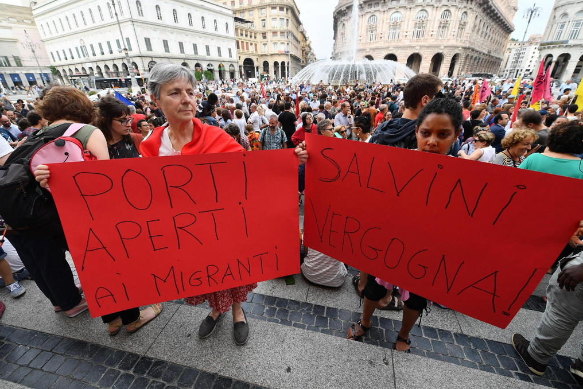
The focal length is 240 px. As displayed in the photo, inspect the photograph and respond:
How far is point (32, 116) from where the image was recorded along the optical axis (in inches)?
201

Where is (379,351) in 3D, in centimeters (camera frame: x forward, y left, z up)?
(218, -80, -142)

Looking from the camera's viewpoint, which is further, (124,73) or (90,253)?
(124,73)

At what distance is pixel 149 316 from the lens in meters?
2.51

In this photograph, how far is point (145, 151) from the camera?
1.89 meters

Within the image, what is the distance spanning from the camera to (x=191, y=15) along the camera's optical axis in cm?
4676

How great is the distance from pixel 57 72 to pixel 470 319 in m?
80.7

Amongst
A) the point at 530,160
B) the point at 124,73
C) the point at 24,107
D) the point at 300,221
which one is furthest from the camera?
the point at 124,73

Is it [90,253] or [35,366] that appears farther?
[35,366]

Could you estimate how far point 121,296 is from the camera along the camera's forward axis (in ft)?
5.88

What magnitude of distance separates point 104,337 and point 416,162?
314 cm

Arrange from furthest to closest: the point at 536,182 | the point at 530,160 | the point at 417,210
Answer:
1. the point at 530,160
2. the point at 417,210
3. the point at 536,182

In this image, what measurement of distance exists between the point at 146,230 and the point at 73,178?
1.69 ft

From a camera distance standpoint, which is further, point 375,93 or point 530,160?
point 375,93

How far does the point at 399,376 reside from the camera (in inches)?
78.2

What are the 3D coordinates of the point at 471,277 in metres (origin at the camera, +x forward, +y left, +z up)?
(1.54, -1.15, -0.53)

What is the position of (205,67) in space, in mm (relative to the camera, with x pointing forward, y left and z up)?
(50374, 17924, 26437)

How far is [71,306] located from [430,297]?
3285 millimetres

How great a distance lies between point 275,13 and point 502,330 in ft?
258

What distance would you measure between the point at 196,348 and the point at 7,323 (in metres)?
2.06

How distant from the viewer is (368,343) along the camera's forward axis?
7.35 ft

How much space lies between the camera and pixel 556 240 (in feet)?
4.20

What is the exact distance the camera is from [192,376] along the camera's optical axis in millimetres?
2008
